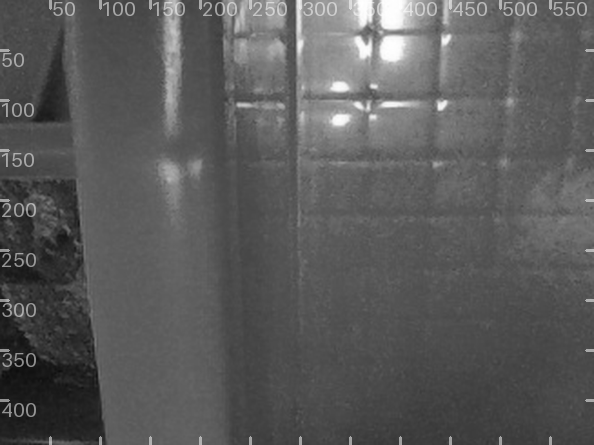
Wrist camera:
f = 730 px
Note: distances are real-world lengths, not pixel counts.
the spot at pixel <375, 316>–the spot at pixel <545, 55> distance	0.105 metres
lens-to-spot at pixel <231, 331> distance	0.084 metres
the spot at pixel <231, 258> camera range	0.081 metres
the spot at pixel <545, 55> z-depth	0.225 metres
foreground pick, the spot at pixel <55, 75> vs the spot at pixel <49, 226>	the spot at pixel <55, 75>
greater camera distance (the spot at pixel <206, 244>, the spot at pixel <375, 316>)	the spot at pixel <375, 316>
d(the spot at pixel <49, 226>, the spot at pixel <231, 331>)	0.397 metres
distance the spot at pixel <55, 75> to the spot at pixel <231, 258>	0.244 metres
